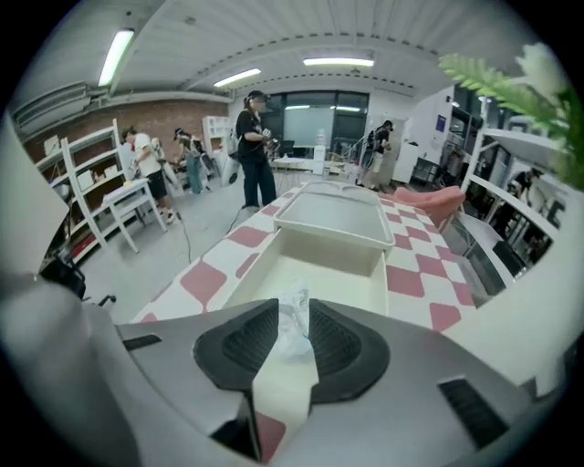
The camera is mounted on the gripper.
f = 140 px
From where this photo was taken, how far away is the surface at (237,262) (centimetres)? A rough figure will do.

26 cm.

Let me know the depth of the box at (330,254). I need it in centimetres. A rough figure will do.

23 cm.

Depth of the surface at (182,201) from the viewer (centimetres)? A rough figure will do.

260 cm.

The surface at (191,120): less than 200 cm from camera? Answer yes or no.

No.

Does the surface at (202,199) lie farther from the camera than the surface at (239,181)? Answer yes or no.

No.

